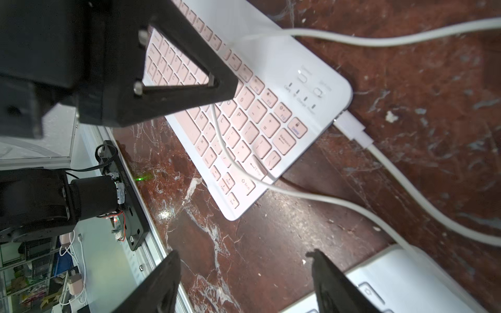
In the pointing direction, the distance still to close between the jaws and the pink keyboard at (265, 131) is 3 inches.
With respect to the fingers, the pink keyboard is located on the right.
